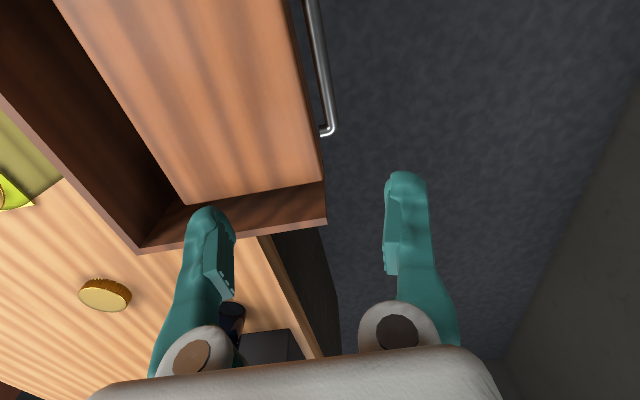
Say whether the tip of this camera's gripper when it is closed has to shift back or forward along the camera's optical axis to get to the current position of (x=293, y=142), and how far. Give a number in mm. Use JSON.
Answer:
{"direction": "forward", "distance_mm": 88}

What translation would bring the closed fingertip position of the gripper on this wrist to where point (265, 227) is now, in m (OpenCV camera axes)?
(-0.040, 0.020, 0.106)

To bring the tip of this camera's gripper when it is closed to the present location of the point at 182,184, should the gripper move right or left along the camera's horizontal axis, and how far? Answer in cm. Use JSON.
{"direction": "left", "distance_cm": 11.4}

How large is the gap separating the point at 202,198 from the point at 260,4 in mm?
159

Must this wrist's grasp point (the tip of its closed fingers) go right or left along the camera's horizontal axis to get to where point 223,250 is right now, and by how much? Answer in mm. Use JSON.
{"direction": "left", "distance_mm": 31}

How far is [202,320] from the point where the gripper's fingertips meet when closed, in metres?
0.062

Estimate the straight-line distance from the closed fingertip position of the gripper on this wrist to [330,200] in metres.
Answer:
1.207

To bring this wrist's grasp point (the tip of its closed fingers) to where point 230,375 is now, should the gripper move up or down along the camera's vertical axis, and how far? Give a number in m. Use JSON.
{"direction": "down", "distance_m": 0.027}

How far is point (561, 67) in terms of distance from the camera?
98.1cm

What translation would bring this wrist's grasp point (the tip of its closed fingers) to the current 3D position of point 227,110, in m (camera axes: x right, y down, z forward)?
(-0.061, -0.069, 0.072)

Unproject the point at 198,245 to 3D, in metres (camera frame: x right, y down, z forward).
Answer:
(-0.047, 0.018, 0.103)

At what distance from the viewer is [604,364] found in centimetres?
137.9

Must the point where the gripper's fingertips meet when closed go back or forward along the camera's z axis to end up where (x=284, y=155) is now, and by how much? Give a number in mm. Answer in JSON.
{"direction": "forward", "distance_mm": 95}

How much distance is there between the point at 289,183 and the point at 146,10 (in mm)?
146

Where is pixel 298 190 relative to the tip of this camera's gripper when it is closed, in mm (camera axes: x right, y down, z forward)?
(-15, -13, 141)

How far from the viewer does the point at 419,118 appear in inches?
42.75

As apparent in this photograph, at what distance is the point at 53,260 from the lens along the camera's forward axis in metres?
0.408

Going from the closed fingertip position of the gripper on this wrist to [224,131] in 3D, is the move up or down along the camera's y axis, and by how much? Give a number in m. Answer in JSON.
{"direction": "up", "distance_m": 0.056}

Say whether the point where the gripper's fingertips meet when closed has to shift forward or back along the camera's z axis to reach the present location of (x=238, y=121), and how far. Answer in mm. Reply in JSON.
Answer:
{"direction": "forward", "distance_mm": 77}

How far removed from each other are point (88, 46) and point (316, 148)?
6.37 inches
